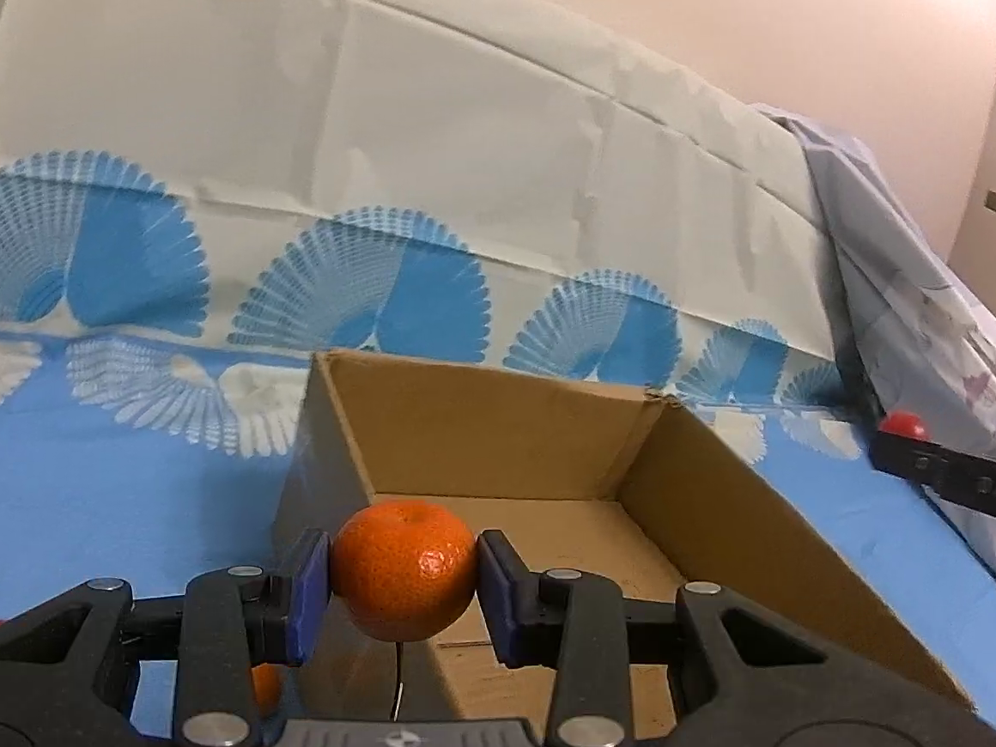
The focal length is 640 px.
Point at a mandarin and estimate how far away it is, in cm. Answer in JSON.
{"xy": [403, 561], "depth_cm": 13.5}
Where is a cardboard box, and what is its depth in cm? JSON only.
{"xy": [613, 481], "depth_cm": 49.8}
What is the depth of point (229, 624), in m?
0.083
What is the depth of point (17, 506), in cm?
35.2
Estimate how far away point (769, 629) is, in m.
0.078
